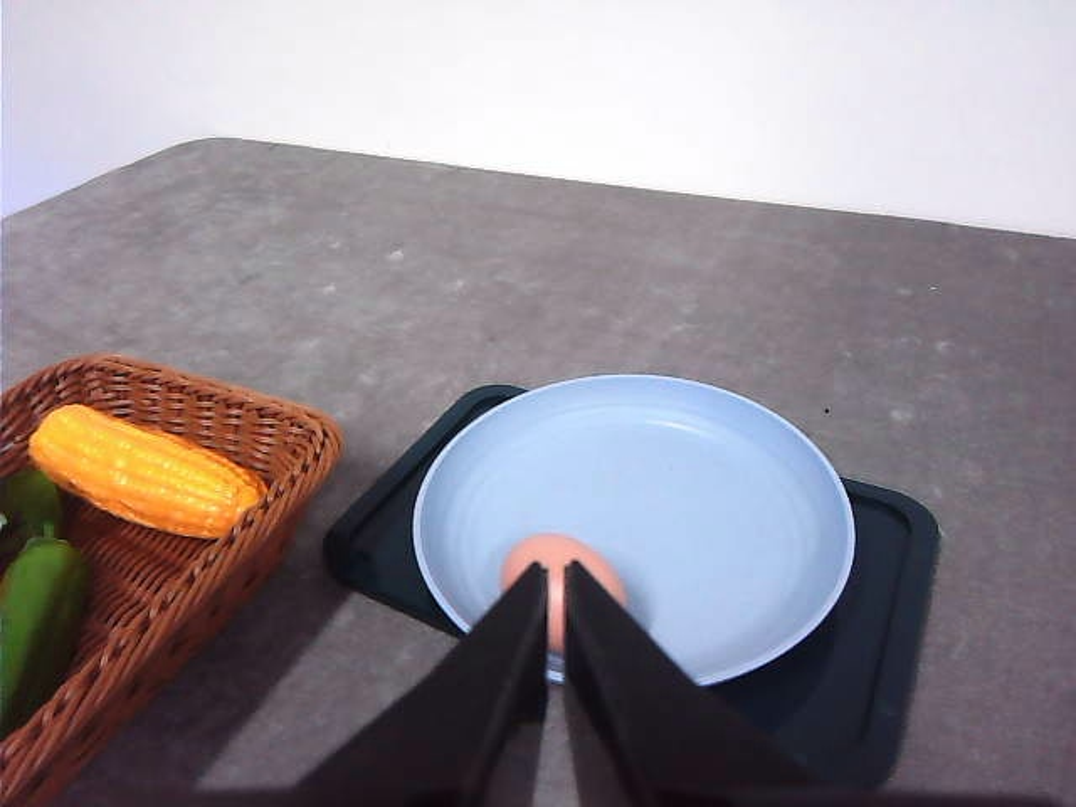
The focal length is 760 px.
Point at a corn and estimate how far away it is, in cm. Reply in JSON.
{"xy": [155, 479], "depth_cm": 35.8}
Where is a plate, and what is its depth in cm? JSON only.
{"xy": [718, 513], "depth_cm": 37.5}
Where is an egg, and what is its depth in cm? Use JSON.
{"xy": [555, 550], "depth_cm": 31.3}
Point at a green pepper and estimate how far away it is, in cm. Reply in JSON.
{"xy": [46, 580], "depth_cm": 31.7}
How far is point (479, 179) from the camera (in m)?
0.79
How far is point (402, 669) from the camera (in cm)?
32.7
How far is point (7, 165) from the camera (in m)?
1.13
